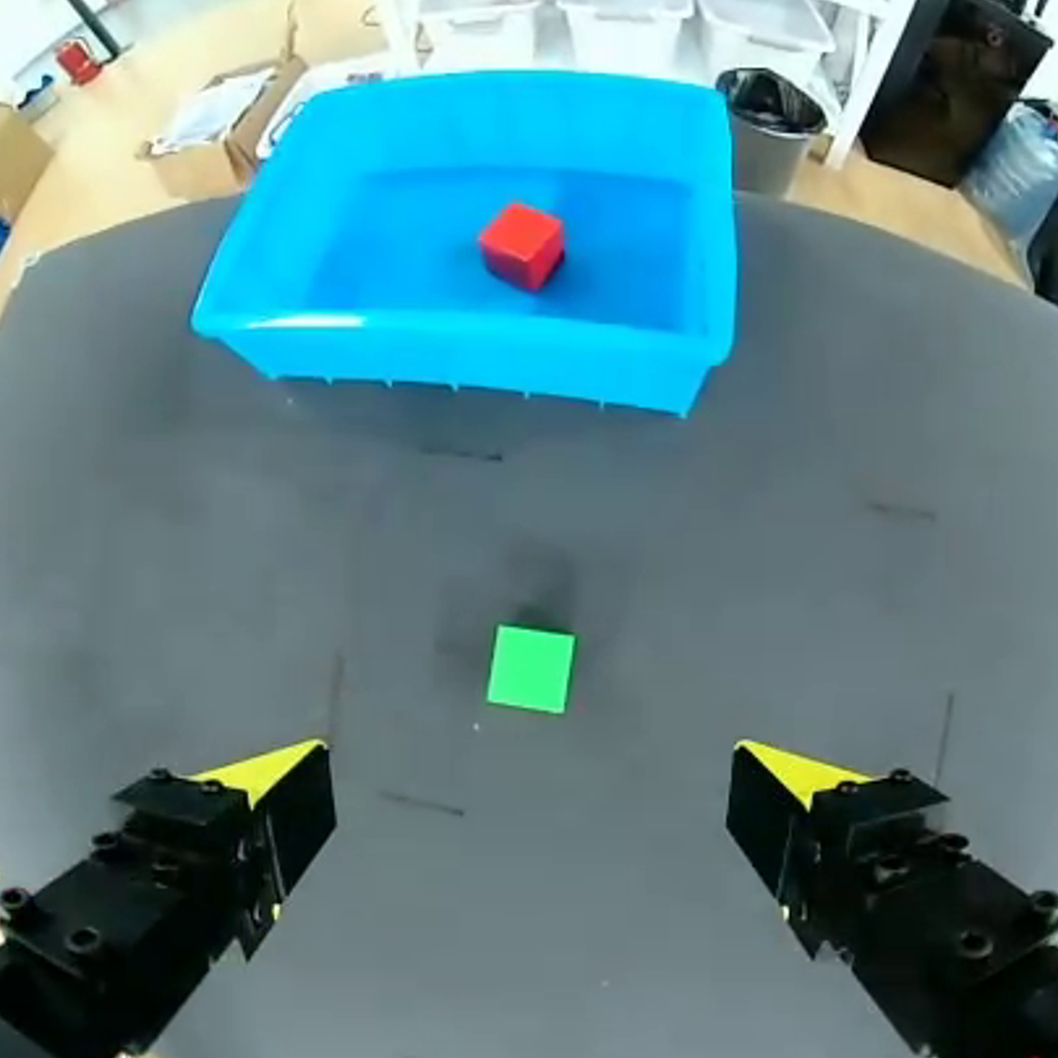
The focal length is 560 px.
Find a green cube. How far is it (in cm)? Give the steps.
Pixel: (526, 670)
Edge pixels: (493, 662), (573, 675)
Span in the image = sqrt((573 - 493)^2 + (675 - 662)^2) = 81 px
True span ≈ 3.0 cm
Distance from the camera = focal length * true span / span in the image = 560 * 3.0 / 81 = 20.7 cm
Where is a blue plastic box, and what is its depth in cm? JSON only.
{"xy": [468, 364], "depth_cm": 21.9}
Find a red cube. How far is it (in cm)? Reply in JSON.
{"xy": [521, 244], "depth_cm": 22.1}
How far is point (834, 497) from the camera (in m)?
0.231
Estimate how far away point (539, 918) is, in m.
0.215
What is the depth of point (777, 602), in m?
0.227
